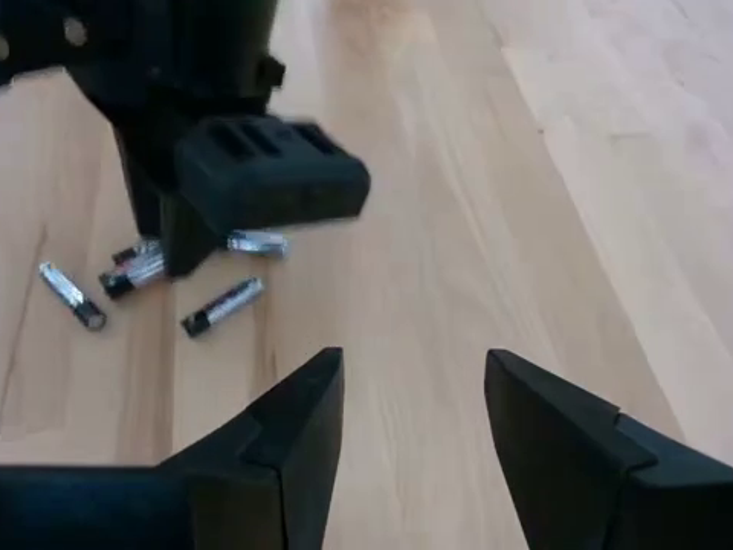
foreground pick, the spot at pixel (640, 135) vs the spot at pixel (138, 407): The spot at pixel (138, 407)
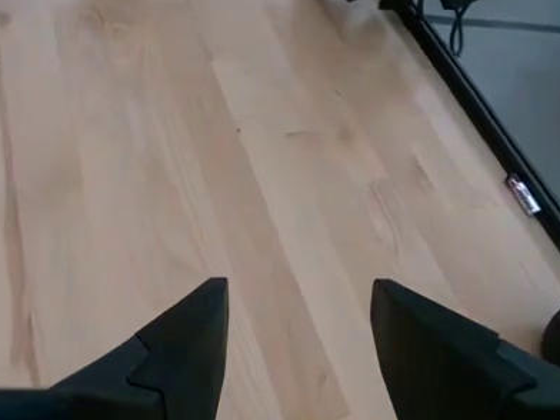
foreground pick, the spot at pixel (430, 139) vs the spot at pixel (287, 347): The spot at pixel (287, 347)
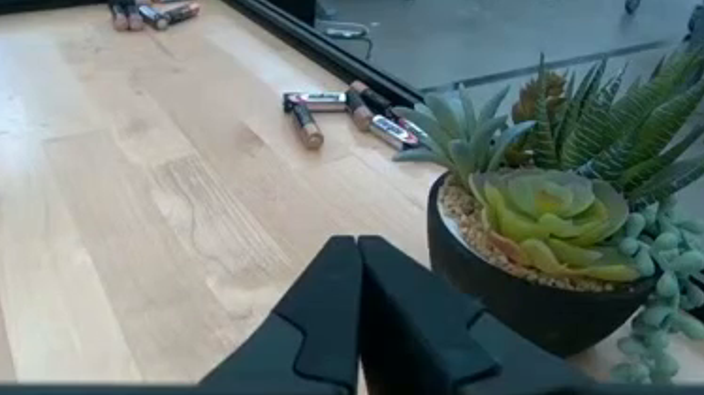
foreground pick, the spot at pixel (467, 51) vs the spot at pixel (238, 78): The spot at pixel (238, 78)
